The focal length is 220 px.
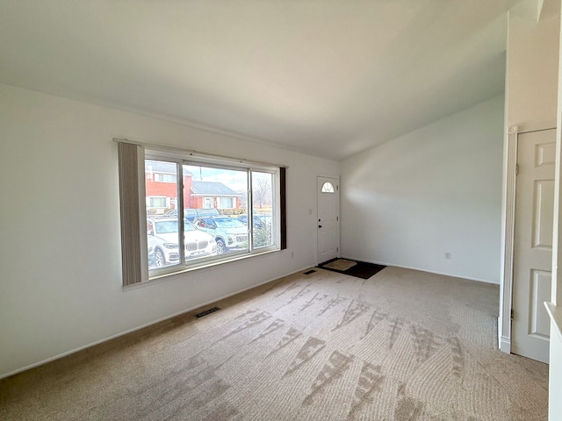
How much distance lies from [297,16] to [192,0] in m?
0.71

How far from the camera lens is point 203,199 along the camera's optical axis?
3.13m

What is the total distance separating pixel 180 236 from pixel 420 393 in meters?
2.83

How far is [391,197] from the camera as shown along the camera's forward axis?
4.79 metres

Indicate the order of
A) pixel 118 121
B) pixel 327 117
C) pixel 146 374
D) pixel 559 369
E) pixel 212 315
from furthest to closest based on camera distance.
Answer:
pixel 327 117 > pixel 212 315 > pixel 118 121 > pixel 146 374 > pixel 559 369

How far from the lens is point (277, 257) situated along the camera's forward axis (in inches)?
160

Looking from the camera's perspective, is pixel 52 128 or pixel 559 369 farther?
pixel 52 128

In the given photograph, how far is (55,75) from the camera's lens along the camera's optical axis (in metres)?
1.79

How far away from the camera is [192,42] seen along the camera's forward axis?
5.49 feet

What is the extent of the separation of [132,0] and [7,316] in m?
2.60

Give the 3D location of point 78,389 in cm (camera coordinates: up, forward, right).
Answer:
(-137, 169, -155)

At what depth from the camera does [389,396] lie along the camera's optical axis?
1587 mm

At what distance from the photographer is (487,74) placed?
2.89m

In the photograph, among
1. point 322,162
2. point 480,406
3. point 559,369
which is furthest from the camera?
point 322,162

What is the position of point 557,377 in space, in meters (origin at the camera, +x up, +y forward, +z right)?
(-0.72, 0.95, 1.18)

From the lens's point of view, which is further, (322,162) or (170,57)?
(322,162)

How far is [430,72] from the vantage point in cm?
255

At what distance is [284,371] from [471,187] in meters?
4.28

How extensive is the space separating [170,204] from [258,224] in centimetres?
155

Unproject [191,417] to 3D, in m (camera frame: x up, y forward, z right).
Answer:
(-1.36, 1.45, -0.59)

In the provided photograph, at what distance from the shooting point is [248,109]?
8.87 ft

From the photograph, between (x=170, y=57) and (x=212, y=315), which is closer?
(x=170, y=57)

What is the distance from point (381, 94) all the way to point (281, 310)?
120 inches
